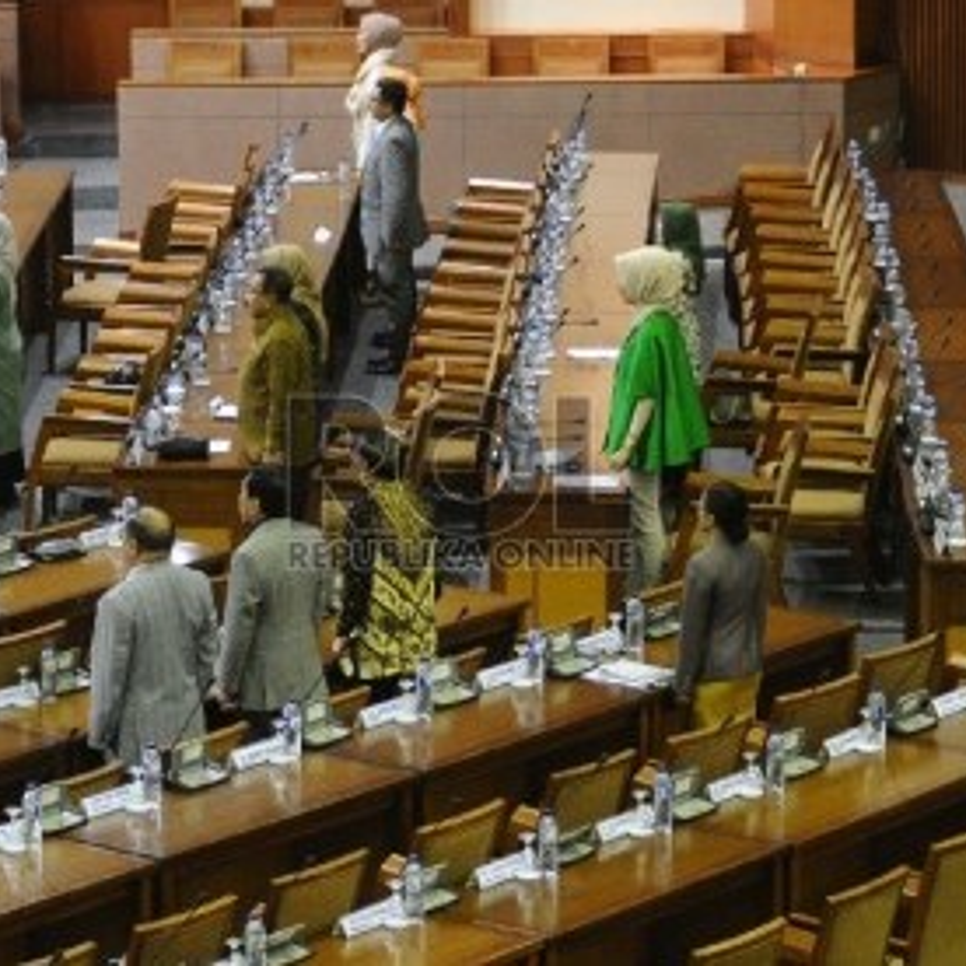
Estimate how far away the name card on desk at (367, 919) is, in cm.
1153.1
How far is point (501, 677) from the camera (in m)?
13.875
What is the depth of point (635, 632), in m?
14.219
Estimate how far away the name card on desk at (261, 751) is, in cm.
1289.8
